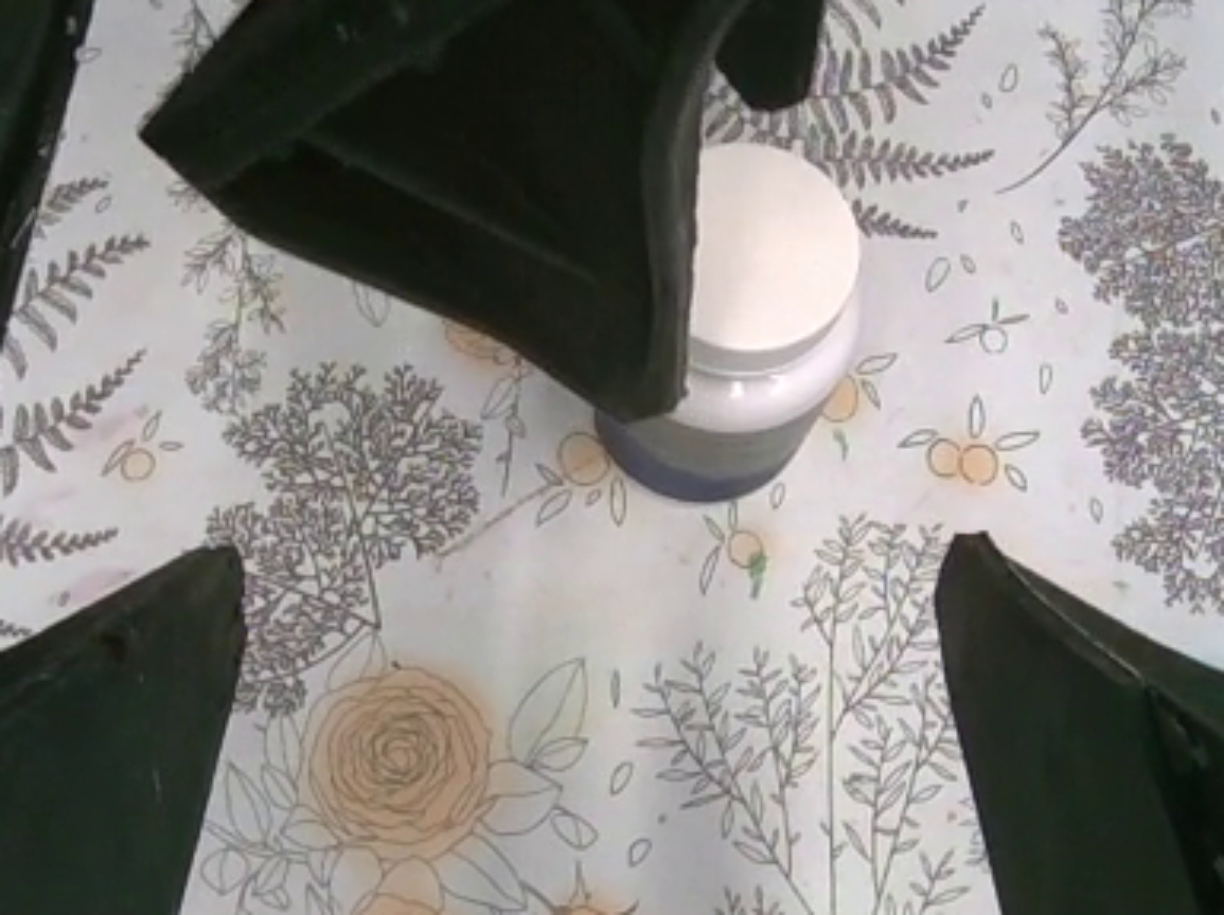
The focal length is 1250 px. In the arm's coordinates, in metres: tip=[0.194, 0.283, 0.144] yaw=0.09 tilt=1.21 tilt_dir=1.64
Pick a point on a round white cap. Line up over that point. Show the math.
Round white cap: at (780, 243)
Spot straight below the gripper: (574, 704)
Offset right in the image ≈ 0.033 m
Offset up in the image ≈ 0.065 m
Image right, in the arm's axes = (cos(yaw), sin(yaw)) = (cos(0.09), sin(0.09)) = (0.996, 0.090)
Image up, in the arm's axes = (-sin(yaw), cos(yaw)) = (-0.090, 0.996)
Move = offset right * image right + offset up * image up = 0.033 * (0.996, 0.090) + 0.065 * (-0.090, 0.996) = (0.027, 0.068) m
Goal = tip + move = (0.194, 0.283) + (0.027, 0.068) = (0.221, 0.351) m
Length of the move = sqrt(0.027^2 + 0.068^2) = 0.073 m
Lined up already (within 0.02 m)? 0.073 >= 0.02, so no
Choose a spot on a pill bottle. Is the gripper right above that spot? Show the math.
Pill bottle: at (774, 322)
Spot straight below the gripper: (574, 704)
Offset right in the image ≈ 0.032 m
Offset up in the image ≈ 0.051 m
Image right, in the arm's axes = (cos(yaw), sin(yaw)) = (cos(0.09), sin(0.09)) = (0.996, 0.090)
Image up, in the arm's axes = (-sin(yaw), cos(yaw)) = (-0.090, 0.996)
Move = offset right * image right + offset up * image up = 0.032 * (0.996, 0.090) + 0.051 * (-0.090, 0.996) = (0.027, 0.054) m
Goal = tip + move = (0.194, 0.283) + (0.027, 0.054) = (0.221, 0.337) m
Length of the move = sqrt(0.027^2 + 0.054^2) = 0.060 m
Lined up (within 0.02 m)? 0.060 >= 0.02, so no
